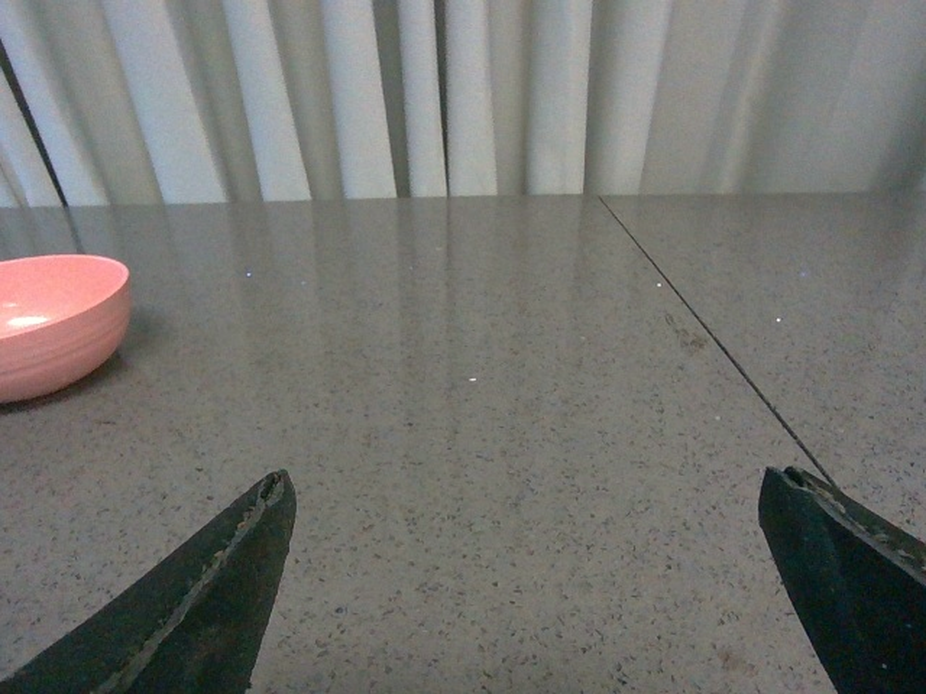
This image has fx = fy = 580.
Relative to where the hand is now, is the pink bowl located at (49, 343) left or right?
left
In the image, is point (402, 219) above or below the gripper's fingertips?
above
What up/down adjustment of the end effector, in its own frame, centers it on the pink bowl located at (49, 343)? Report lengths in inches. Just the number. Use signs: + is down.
3
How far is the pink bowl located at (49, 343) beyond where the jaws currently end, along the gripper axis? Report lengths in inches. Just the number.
8
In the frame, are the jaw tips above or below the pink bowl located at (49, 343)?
below
